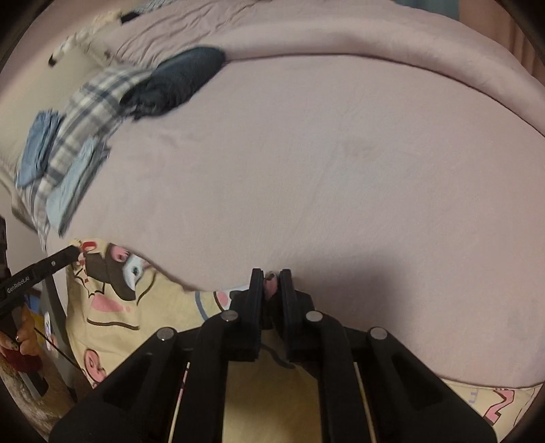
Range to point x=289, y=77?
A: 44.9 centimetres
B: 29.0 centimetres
B
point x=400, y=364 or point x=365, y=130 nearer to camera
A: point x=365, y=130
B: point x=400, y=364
B
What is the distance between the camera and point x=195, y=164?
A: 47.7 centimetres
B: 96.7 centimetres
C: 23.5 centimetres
C
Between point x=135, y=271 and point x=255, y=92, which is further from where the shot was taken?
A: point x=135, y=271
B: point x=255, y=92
B
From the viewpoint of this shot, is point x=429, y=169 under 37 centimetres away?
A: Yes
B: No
A
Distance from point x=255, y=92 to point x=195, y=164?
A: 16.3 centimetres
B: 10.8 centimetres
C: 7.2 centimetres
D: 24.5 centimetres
A
